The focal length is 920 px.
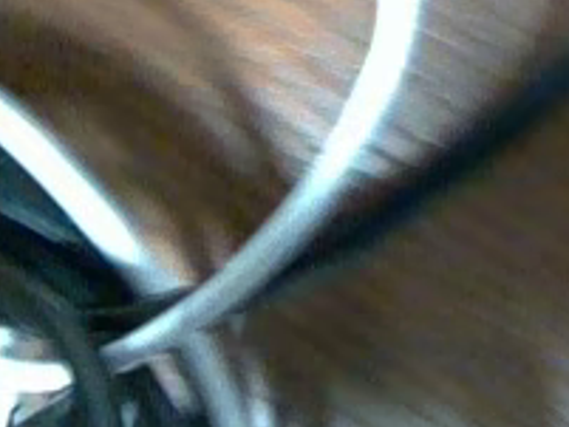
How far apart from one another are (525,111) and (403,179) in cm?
1.6

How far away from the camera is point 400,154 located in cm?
10.5

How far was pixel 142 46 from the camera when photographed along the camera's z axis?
0.117 metres

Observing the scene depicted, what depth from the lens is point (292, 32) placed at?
4.27 inches

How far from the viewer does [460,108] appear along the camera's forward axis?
0.101m

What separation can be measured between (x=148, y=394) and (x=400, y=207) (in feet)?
0.121

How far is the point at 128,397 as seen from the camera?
112 millimetres

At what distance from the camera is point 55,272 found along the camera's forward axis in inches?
4.46

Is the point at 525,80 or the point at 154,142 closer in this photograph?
the point at 525,80

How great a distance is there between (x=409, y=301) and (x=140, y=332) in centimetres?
3.0

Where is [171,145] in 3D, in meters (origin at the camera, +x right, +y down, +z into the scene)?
(-0.013, -0.009, 0.117)

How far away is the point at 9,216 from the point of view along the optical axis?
0.113 metres

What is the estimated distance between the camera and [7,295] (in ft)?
0.367

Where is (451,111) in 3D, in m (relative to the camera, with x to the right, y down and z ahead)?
(0.019, -0.011, 0.102)

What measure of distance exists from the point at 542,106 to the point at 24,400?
0.258 feet

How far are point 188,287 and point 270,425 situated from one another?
2.0 cm

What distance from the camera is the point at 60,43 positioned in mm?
122

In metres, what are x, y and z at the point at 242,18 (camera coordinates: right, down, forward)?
(-0.005, -0.023, 0.111)

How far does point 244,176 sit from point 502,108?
0.033 meters
